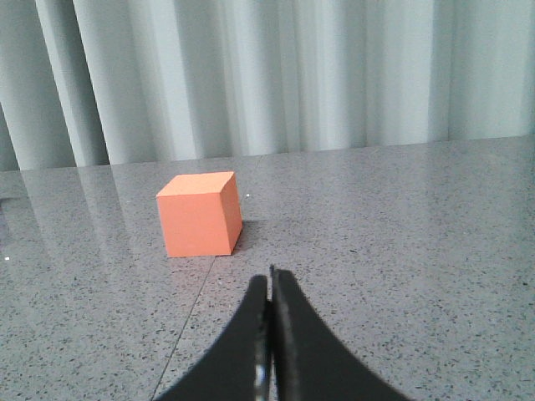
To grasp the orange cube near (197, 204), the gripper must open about 8.1 centimeters.
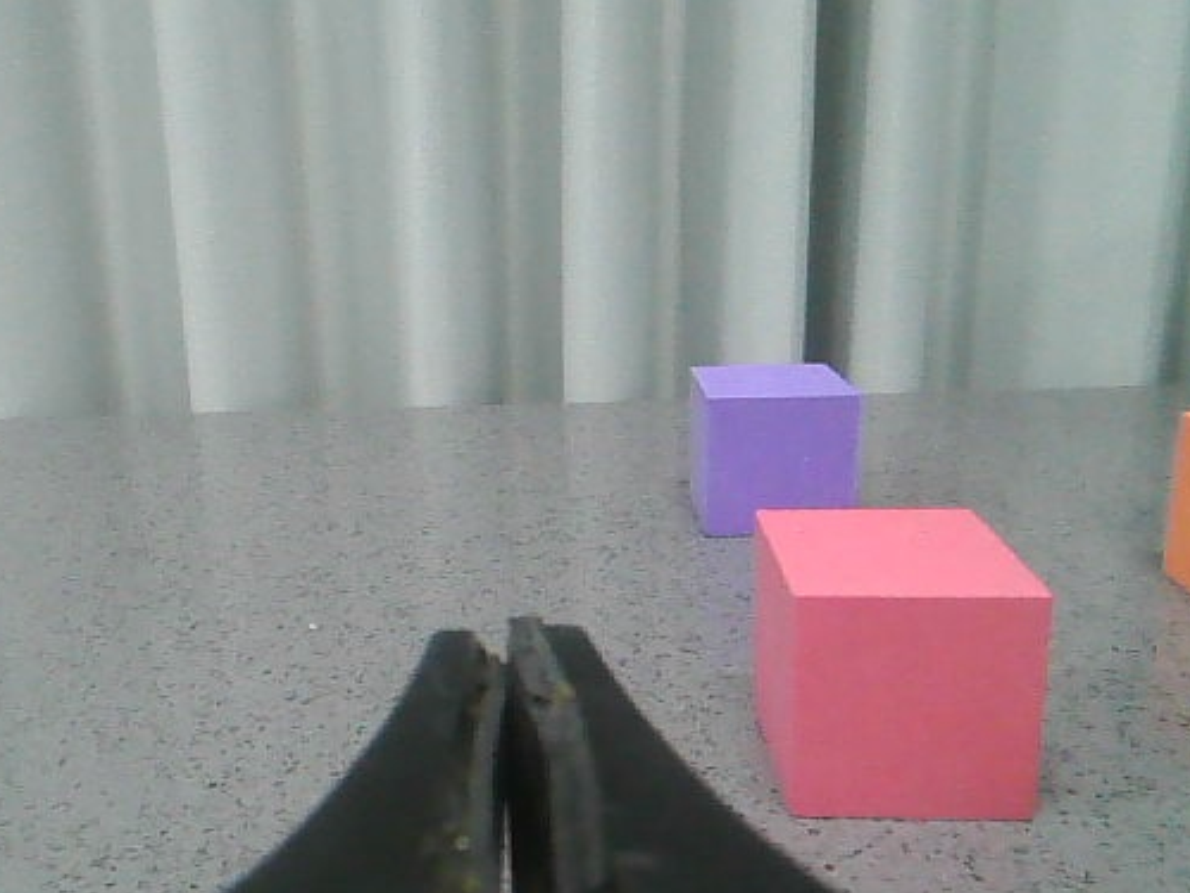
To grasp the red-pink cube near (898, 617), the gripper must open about 7.6 centimeters.
